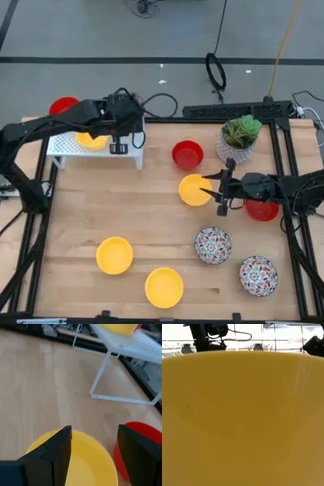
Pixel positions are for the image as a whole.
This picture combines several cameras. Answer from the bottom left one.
The axial distance from the jaws to the red bowl at 151,433 is 15.2 cm.
Along where the gripper points, the separation between its tips and the yellow bowl at 78,459 is 9.2 cm.
With respect to the gripper tips, the lateral displacement of the yellow bowl at 78,459 is 1.2 cm to the left.
The lateral shift required before the jaws line up with the red bowl at 151,433 is 13.1 cm to the right.
Viewed through the wrist-mounted camera, the yellow bowl at 78,459 is displaced vertically from the gripper's boresight by 10.7 cm down.
